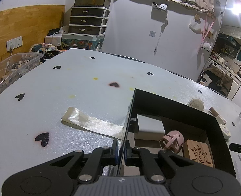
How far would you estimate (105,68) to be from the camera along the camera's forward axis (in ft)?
1.421

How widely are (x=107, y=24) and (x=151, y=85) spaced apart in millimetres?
1051

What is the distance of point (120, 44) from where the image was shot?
1219 mm

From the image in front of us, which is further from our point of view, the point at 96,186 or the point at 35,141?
the point at 35,141

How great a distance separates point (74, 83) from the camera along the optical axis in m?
0.324

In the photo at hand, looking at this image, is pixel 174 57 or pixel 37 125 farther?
pixel 174 57

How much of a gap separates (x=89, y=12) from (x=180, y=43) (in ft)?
3.029

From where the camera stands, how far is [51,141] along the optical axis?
17.1 centimetres

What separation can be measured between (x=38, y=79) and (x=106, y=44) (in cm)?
106.7

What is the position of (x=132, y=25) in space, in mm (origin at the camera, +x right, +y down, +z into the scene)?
(119, -747, 1084)

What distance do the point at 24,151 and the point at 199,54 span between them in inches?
58.09

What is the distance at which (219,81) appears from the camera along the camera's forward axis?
1.036 metres

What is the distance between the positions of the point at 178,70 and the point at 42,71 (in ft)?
4.150

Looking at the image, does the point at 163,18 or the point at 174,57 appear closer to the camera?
the point at 163,18

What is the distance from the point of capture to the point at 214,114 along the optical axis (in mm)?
345

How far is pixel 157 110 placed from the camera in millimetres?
233

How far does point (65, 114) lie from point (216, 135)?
314 mm

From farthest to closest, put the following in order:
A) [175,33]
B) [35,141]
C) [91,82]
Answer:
[175,33]
[91,82]
[35,141]

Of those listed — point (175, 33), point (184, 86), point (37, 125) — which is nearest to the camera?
point (37, 125)

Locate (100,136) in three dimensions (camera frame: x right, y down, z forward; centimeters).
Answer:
(-3.5, 6.7, 20.3)

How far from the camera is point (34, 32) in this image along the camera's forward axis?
2.553ft

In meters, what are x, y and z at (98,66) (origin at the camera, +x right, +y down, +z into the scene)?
(-0.082, -0.120, 0.443)

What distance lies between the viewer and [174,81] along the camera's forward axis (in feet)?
1.612
